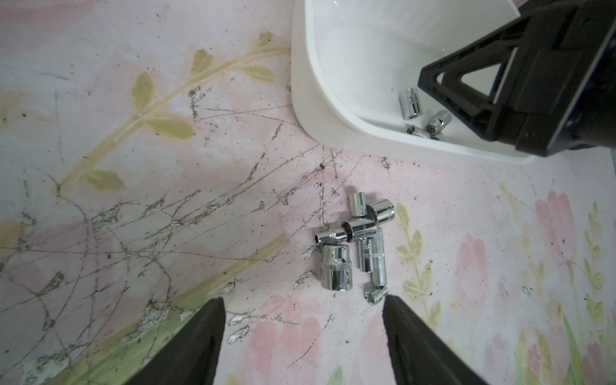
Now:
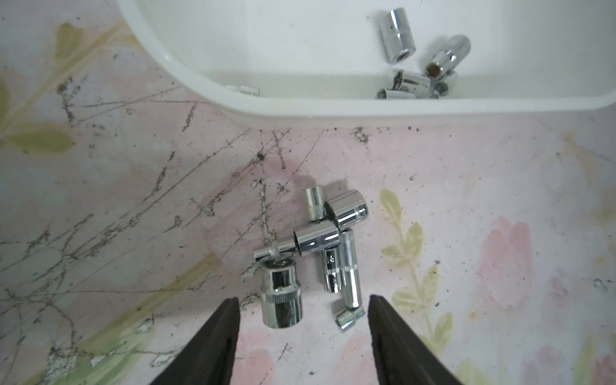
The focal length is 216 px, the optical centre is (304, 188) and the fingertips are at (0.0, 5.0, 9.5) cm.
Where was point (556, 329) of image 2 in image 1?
[503, 321]
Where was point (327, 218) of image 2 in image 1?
[366, 216]
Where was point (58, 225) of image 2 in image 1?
[172, 195]
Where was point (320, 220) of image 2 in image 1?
[361, 217]
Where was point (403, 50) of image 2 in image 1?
[414, 113]
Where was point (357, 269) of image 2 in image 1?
[384, 257]
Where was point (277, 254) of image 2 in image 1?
[334, 236]
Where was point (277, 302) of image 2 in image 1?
[334, 269]
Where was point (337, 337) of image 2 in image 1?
[366, 313]
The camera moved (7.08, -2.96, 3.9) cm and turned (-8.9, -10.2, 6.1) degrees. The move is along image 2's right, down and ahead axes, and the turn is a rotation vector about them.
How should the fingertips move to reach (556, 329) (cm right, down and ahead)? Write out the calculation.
Match in image 1: (503, 321)
Lens distortion: small
Without the rotation = (503, 321) rotated by (8.9, 10.2, -6.1) degrees = (581, 275)
Shift in y = 275 - 329 = -54 px
Pixels from centre = 275 - 188 = 87 px
Depth = (focal length * move down - pixels from centre * move ahead) / shift = (216 * (-2.96) - 87 * 3.9) / (-54) = (-639.36 - 339.3) / (-54) = -978.66 / (-54) = 18.1 cm
Right of the camera ≈ 21.2 cm
Down from the camera ≈ 11.1 cm
From the fingertips = (right, down, depth) - fingertips = (21.2, 11.1, 18.1) - (0.0, 5.0, 9.5) = (21.2, 6.1, 8.6) cm
Between the fingers? no
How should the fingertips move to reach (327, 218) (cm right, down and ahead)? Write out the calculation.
Match in image 1: (366, 216)
Lens distortion: small
Without the rotation = (366, 216) rotated by (8.9, 10.2, -6.1) degrees = (411, 174)
Shift in x = 411 - 327 = 84 px
Pixels from centre = 411 - 304 = 107 px
Depth = (focal length * move right - pixels from centre * move ahead) / shift = (216 * 7.08 - 107 * 3.9) / 84 = (1529.28 - 417.3) / 84 = 1111.98 / 84 = 13.2 cm
Right of the camera = (x - centre x) * depth / focal length = (327 - 304) * 13.2 / 216 = 1.4 cm
Down from the camera = (y - centre y) * depth / focal length = (218 - 188) * 13.2 / 216 = 1.8 cm
From the fingertips = (right, down, depth) - fingertips = (1.4, 1.8, 13.2) - (0.0, 5.0, 9.5) = (1.4, -3.2, 3.7) cm
Between the fingers? no
